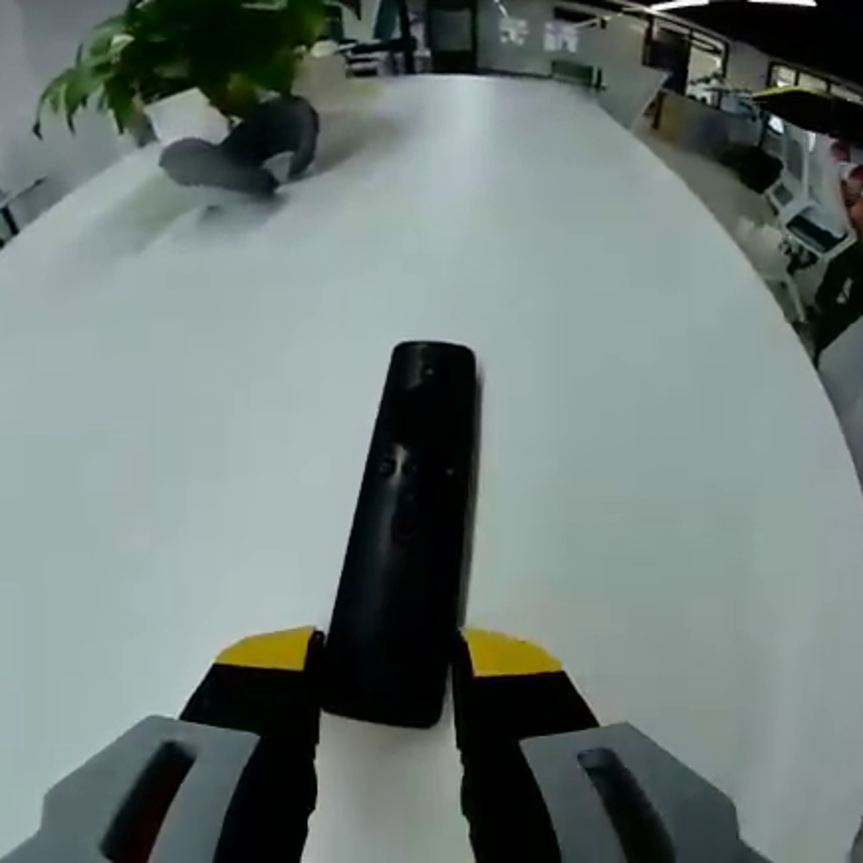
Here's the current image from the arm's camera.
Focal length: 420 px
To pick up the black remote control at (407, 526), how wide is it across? Just about 3.8 centimeters.
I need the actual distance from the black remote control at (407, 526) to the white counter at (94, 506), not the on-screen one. I'd say 14.6 centimeters.
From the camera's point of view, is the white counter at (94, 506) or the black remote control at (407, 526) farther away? The white counter, I'd say.
